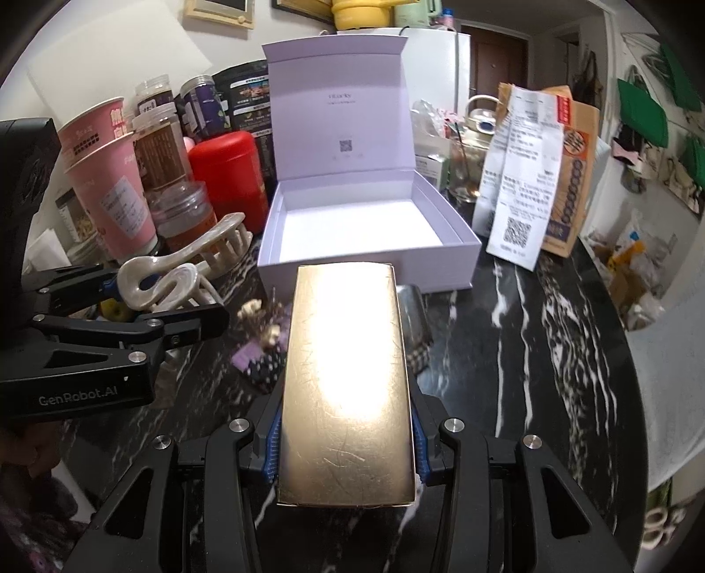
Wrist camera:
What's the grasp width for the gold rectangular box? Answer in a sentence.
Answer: My estimate is 4.4 centimeters.
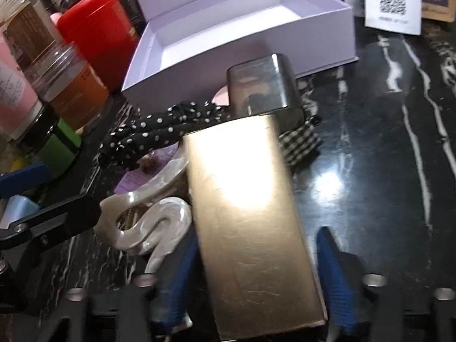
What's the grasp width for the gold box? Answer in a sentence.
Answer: My estimate is 4.3 centimeters.
